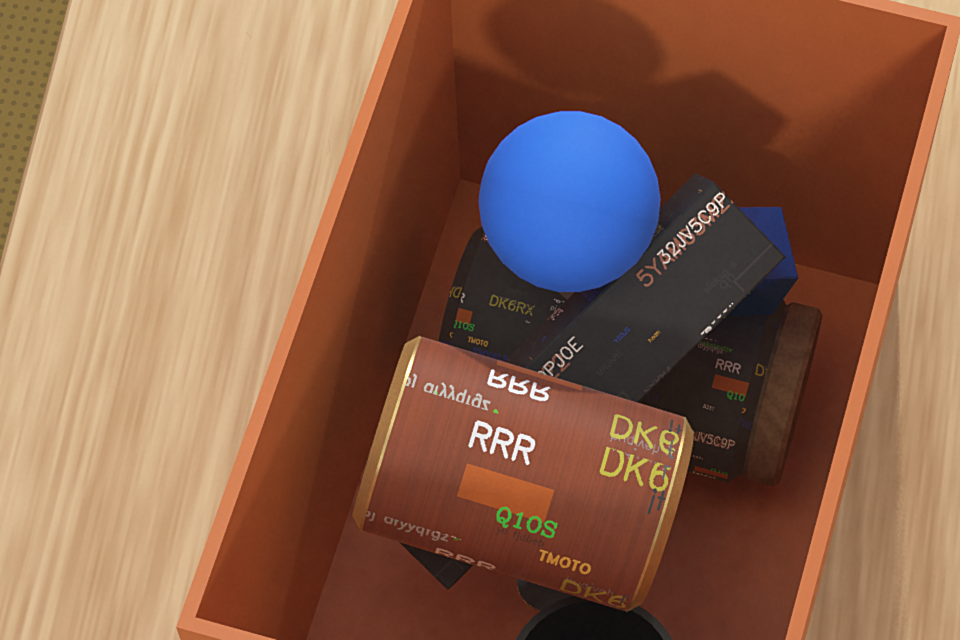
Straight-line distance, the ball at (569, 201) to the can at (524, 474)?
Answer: Around 9.9 centimeters.
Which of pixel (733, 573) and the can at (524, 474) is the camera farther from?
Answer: Pixel (733, 573).
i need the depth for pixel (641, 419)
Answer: Around 107.2 centimeters.
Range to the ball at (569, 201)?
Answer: Around 106.6 centimeters.
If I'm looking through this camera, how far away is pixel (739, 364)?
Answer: Around 117.6 centimeters.
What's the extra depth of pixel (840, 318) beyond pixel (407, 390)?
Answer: Around 21.4 centimeters.
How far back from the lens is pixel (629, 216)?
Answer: Around 107.4 centimeters.
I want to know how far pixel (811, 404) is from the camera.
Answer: Around 125.5 centimeters.
